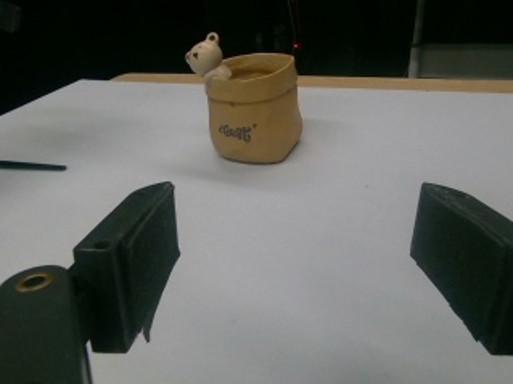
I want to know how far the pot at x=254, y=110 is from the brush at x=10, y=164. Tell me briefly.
Looks like 0.297 metres.

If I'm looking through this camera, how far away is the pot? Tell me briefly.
0.275 metres, roughly.

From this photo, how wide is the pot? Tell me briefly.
0.074 metres or so.

